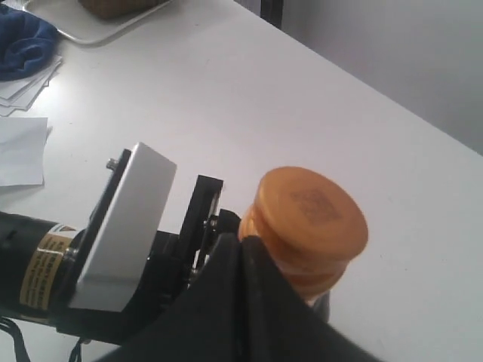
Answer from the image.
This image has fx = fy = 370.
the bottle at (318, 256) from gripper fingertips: 2.6 centimetres
